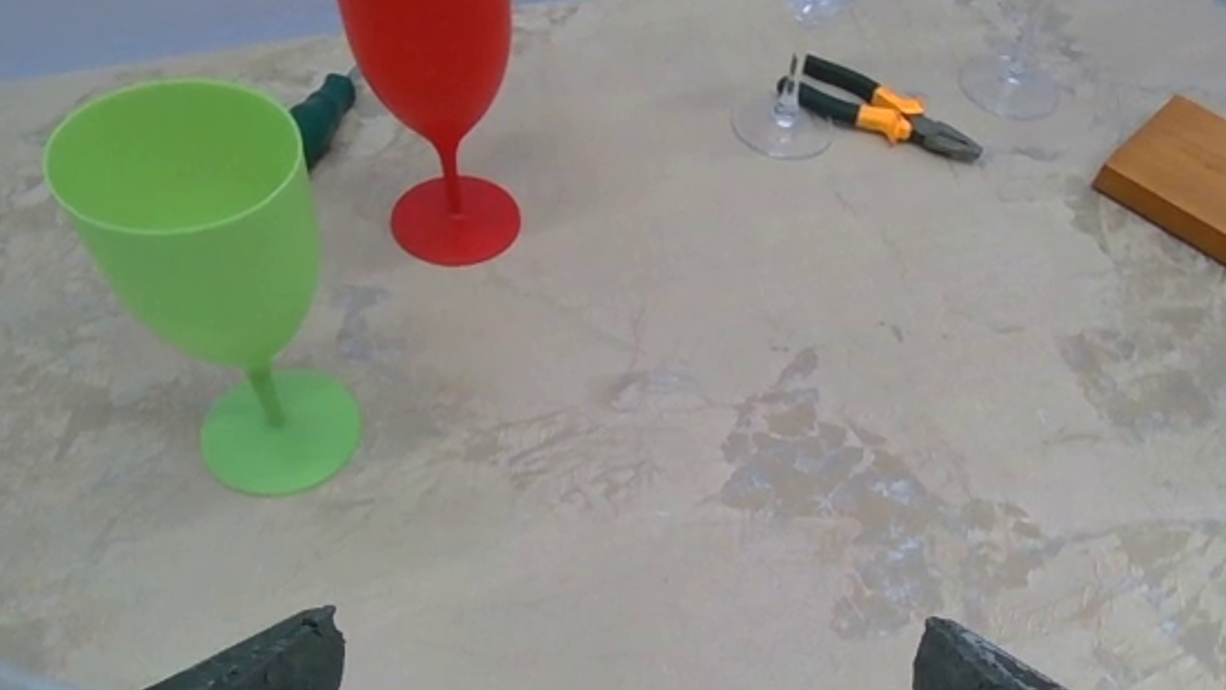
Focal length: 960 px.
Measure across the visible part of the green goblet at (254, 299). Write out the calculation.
True size ≈ 18.1 cm
Endpoints: (133, 87), (346, 460)
Apparent size = √((346 − 133)² + (460 − 87)²) = 430 px
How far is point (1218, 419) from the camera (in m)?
0.539
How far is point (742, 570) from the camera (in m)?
0.451
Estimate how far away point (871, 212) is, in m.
0.603
